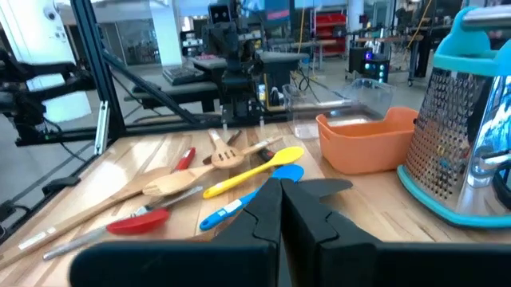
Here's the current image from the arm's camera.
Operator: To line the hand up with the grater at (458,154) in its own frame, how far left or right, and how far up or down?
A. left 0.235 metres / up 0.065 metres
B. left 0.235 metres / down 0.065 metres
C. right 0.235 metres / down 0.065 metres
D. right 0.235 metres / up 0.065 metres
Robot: C. right 0.235 metres / down 0.065 metres
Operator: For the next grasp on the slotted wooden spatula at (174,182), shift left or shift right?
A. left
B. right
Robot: A. left
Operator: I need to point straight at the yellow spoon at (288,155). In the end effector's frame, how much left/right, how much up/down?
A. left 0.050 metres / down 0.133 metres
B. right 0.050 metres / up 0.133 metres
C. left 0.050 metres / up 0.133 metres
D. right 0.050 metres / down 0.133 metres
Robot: D. right 0.050 metres / down 0.133 metres
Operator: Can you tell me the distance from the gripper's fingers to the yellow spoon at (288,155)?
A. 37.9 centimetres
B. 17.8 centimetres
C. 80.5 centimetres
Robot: A. 37.9 centimetres
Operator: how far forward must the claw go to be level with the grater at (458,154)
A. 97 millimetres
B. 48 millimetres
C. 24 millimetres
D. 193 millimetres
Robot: D. 193 millimetres
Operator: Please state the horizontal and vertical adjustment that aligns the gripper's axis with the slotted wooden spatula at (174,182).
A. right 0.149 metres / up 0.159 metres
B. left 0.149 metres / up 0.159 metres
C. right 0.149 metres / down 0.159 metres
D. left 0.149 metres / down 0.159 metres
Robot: D. left 0.149 metres / down 0.159 metres
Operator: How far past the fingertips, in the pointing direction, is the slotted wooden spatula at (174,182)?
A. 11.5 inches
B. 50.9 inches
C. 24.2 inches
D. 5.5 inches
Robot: A. 11.5 inches
